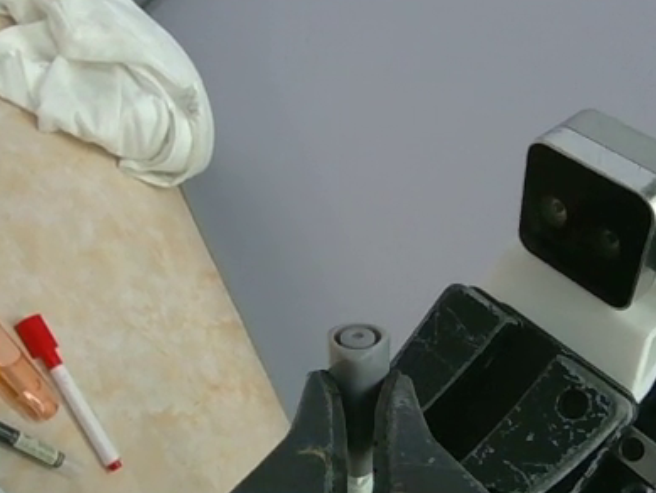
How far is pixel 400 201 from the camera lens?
681 millimetres

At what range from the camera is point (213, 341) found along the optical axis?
60.3 centimetres

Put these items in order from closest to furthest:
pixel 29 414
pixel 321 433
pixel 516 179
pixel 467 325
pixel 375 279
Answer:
pixel 321 433
pixel 467 325
pixel 29 414
pixel 516 179
pixel 375 279

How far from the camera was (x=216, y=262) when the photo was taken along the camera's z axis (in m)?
0.69

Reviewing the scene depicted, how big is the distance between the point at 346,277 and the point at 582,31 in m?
0.30

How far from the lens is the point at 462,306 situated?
202mm

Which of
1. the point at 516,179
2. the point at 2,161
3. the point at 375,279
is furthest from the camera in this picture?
the point at 375,279

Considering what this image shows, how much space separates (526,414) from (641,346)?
0.137ft

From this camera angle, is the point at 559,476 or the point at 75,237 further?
the point at 75,237

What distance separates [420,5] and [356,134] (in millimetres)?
130

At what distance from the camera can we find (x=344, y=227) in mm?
703

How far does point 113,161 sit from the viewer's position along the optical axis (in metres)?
0.63

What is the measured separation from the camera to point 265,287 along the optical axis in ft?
2.41

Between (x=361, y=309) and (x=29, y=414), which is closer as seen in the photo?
(x=29, y=414)

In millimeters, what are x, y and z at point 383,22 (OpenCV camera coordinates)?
(54, -209, 700)

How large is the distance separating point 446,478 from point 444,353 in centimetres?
10.8

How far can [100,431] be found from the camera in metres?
0.44

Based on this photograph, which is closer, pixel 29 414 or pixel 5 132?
pixel 29 414

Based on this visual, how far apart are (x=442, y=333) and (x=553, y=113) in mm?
476

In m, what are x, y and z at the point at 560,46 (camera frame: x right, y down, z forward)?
(0.200, -0.170, 0.626)

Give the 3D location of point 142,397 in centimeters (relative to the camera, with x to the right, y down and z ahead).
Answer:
(-12.6, 10.3, 49.7)

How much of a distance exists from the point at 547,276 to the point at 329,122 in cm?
52.3

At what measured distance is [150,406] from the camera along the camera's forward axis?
0.50 meters
